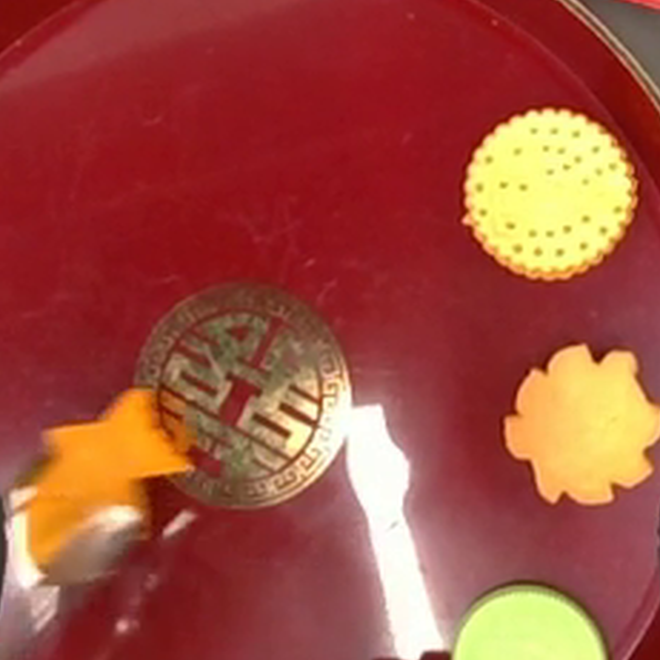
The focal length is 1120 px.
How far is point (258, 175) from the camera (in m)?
0.35
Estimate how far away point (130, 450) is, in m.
0.34
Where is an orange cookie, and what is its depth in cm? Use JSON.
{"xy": [581, 424], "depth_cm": 31.2}
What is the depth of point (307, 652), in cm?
34.2
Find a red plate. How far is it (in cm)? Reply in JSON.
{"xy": [227, 95], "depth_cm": 35.1}
